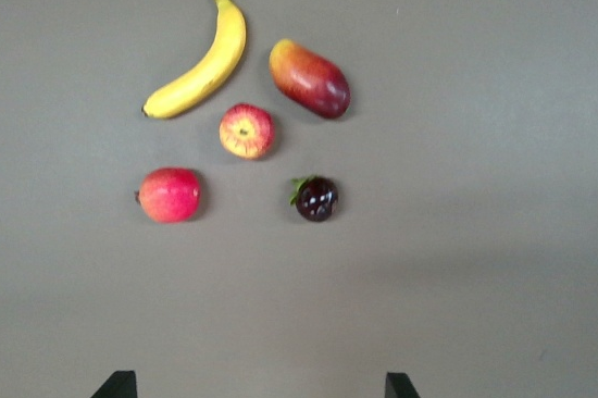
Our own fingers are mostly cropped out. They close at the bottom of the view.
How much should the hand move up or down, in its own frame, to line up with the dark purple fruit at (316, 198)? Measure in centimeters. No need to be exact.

Up by 8 cm.

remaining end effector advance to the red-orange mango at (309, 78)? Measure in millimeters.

373 mm.

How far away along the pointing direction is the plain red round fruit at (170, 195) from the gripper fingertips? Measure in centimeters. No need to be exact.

39 cm.

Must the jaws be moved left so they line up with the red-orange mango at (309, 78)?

No.

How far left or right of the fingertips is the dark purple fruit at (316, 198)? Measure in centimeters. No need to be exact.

Right by 5 cm.

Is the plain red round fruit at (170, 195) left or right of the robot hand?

Left.

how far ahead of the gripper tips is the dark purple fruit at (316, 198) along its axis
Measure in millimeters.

389 mm.

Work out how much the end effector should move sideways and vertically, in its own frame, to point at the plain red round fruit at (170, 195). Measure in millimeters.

Left by 141 mm, up by 80 mm.

